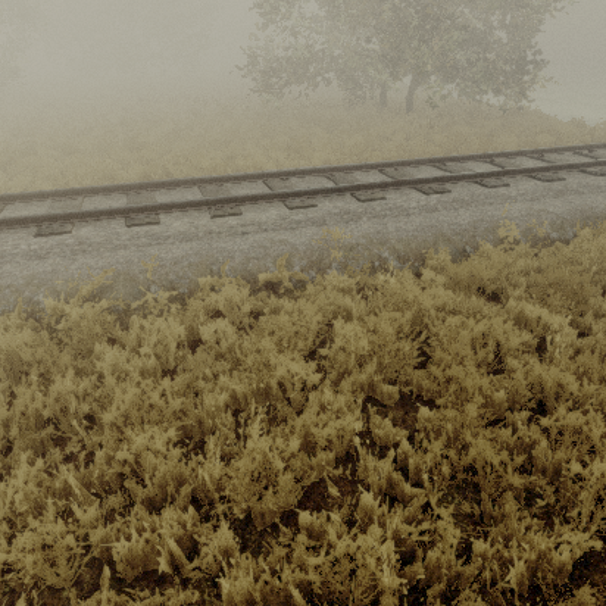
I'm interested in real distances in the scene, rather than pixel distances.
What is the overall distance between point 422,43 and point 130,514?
16.5 meters

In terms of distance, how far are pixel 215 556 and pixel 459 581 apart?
5.62 feet

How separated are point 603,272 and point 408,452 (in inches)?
193

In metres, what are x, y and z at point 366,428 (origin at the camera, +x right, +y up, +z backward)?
(0.62, -1.21, -4.70)

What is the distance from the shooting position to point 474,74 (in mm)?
18926

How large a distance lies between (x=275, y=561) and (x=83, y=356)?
3.69m

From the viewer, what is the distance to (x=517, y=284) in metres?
6.96

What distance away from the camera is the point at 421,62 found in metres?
15.5

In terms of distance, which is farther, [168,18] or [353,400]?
[168,18]

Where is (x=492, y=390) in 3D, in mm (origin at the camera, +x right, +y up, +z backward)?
(1818, -827, -4641)

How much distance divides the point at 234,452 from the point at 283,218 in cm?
467

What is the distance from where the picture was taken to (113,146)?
15.5 meters

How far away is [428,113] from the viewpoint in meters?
20.5

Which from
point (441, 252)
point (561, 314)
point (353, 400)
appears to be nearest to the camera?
point (353, 400)

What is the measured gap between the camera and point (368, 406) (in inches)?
185

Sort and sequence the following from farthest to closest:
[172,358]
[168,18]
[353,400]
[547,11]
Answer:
[168,18] → [547,11] → [172,358] → [353,400]

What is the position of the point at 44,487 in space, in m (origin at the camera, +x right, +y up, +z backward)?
(-2.03, -1.44, -3.77)

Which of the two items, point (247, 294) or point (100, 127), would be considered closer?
point (247, 294)

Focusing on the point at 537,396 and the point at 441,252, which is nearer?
the point at 537,396

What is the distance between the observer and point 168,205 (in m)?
8.09

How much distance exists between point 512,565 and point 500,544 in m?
0.17

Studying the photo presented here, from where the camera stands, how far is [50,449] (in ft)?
14.1

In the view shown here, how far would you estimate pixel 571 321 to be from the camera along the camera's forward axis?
6.26m
